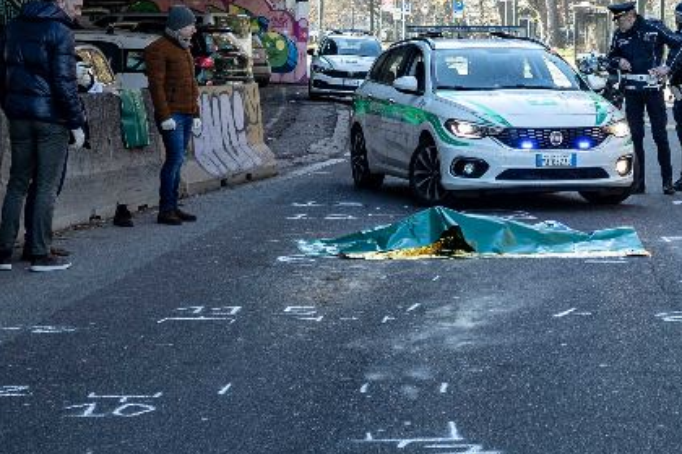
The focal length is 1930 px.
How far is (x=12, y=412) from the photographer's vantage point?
8.17 m

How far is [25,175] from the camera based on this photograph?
13.4 meters

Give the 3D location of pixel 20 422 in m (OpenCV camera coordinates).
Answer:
(-1.29, 0.79, 7.95)

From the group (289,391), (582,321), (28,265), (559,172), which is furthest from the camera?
(559,172)

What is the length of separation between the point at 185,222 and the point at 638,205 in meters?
4.06

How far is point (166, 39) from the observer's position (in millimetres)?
16711

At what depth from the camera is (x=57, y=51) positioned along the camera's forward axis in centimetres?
1331

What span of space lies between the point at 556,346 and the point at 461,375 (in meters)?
0.95

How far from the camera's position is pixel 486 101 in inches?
673

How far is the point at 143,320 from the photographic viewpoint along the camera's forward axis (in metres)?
10.7

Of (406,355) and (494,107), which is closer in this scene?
(406,355)

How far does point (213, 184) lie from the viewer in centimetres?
2061

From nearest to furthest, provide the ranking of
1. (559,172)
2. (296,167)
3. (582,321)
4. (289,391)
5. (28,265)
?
1. (289,391)
2. (582,321)
3. (28,265)
4. (559,172)
5. (296,167)

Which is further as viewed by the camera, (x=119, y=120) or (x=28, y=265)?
(x=119, y=120)

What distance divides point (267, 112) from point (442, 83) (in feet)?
74.1

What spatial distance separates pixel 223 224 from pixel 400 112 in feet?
8.09

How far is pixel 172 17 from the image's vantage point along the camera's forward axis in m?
16.9

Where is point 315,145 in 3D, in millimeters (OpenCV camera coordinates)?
(-382, -1257, 29713)

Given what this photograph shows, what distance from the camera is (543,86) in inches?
708

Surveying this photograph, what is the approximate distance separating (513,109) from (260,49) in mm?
33865

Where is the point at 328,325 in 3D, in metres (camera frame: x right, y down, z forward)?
(-0.06, 0.53, 10.46)

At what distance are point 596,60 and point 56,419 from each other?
12082 millimetres

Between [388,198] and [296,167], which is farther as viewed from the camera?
[296,167]
